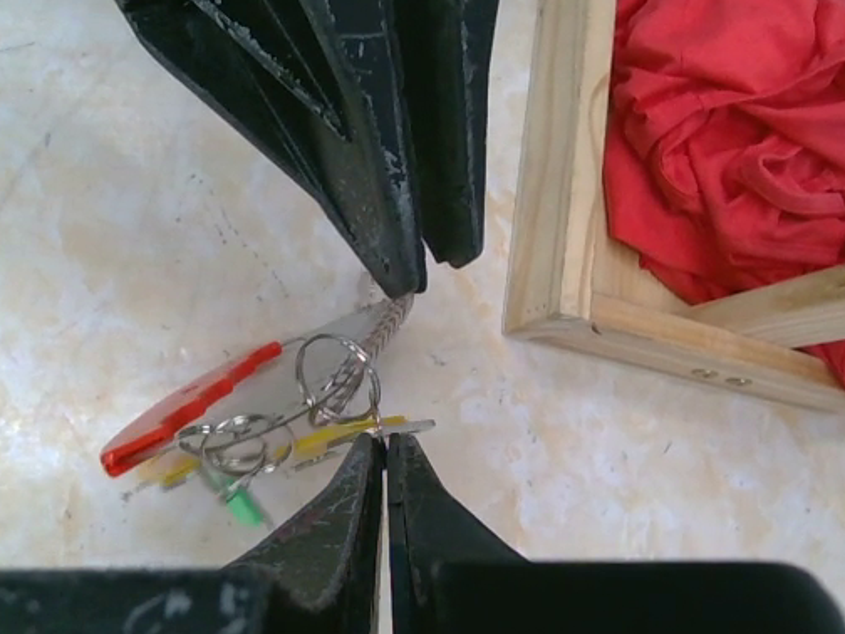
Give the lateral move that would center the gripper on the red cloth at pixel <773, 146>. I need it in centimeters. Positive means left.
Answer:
-18.5
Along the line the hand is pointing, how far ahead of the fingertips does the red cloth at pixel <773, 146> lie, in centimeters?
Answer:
20.5
